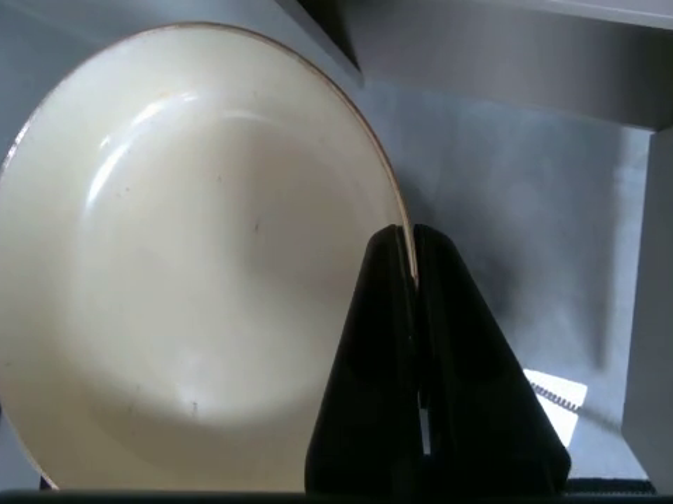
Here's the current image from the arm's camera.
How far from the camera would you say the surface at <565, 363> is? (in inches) Around 30.7 in.
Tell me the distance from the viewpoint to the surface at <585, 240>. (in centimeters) Around 71.9 cm.
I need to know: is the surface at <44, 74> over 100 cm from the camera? No.
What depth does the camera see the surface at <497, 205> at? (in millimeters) Around 753 mm.
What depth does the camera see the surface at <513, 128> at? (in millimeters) Around 712 mm.
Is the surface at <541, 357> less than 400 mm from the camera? No.
